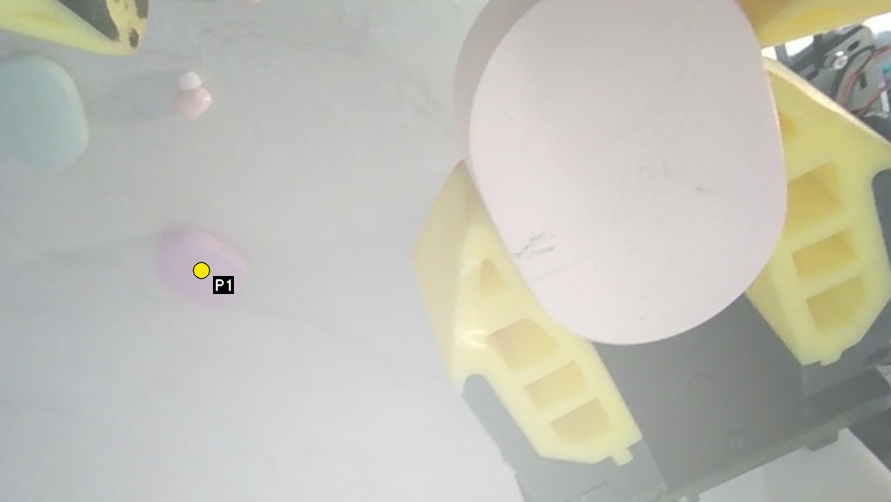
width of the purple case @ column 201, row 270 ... 5.9 cm
